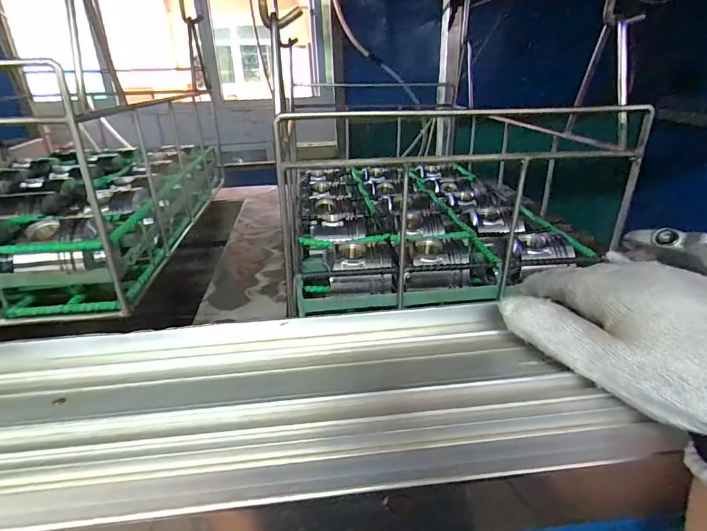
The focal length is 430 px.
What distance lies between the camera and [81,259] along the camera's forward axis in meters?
0.59

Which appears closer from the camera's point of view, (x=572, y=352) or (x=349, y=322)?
(x=572, y=352)

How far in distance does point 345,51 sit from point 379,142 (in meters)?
0.47

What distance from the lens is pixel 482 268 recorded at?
761 mm

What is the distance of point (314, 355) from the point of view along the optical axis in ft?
0.90

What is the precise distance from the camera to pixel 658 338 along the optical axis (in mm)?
217

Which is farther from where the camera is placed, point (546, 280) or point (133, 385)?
point (546, 280)

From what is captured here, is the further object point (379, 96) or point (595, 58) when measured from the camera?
point (379, 96)

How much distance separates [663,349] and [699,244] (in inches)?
5.13

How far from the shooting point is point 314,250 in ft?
2.42

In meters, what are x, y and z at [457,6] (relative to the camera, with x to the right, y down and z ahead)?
(0.327, -0.816, 1.353)

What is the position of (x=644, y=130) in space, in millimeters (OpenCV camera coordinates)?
(390, -181, 575)

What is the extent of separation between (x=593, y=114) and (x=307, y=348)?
63.6 centimetres

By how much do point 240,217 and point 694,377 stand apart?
1141 mm

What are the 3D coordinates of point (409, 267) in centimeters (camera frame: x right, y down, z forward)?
(8.3, 0.3, 64.2)

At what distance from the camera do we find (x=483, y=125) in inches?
43.55

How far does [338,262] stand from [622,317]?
0.45 metres

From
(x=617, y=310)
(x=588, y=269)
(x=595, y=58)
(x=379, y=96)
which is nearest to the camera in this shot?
(x=617, y=310)

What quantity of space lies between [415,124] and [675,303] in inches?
59.79

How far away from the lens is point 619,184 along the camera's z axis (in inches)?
25.45

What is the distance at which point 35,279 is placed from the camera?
1.951 ft

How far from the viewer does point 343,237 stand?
2.474 feet

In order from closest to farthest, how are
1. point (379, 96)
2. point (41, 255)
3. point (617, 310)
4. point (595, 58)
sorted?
point (617, 310), point (41, 255), point (595, 58), point (379, 96)
